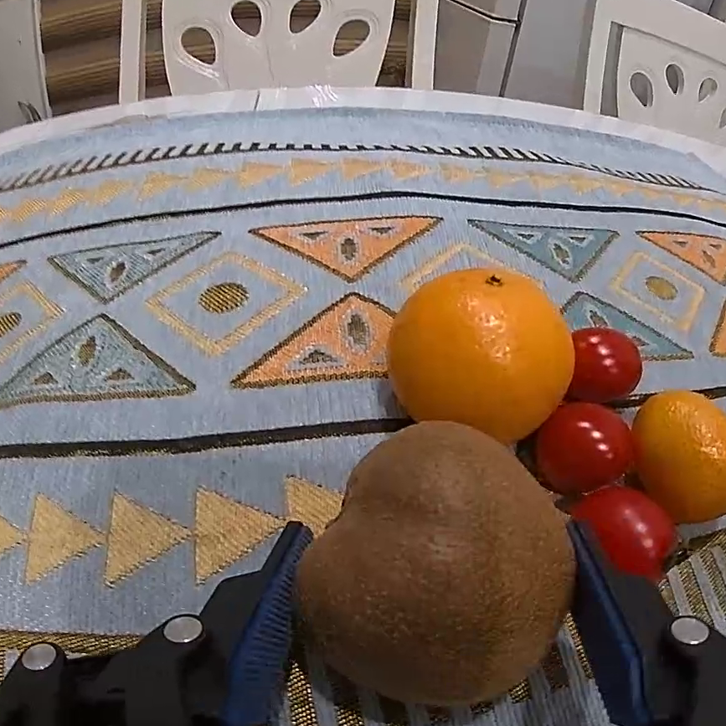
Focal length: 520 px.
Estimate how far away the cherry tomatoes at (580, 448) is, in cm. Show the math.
Real span ≈ 3.0 cm
Opposite edges: (534, 448), (634, 448)
Apparent span = 634 − 534 = 100 px
Distance = focal length × real span ÷ apparent span = 520 × 3.0 ÷ 100 = 15.6 cm
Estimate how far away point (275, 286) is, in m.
0.190
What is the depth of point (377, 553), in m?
0.085
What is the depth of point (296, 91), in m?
0.393
